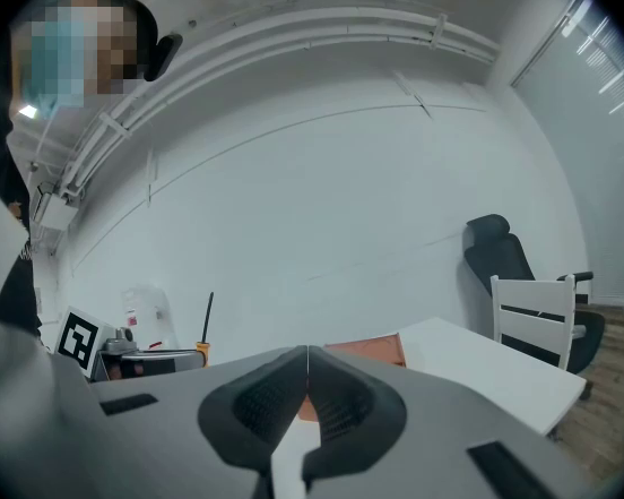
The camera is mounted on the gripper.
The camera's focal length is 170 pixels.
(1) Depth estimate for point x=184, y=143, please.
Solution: About 122.2cm
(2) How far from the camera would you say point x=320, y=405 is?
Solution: About 8.0cm
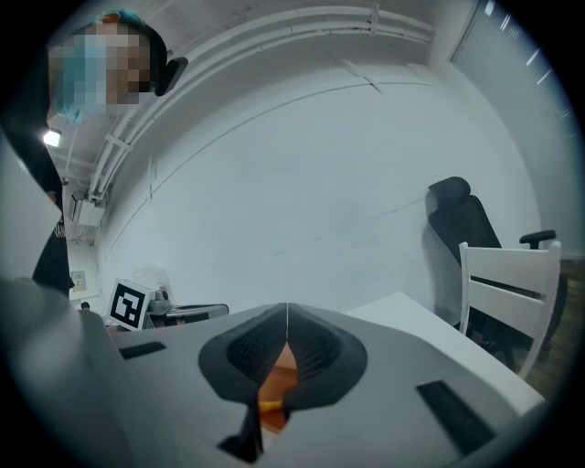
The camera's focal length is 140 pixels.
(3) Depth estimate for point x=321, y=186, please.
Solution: About 77.0cm
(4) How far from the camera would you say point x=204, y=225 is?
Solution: About 92.2cm
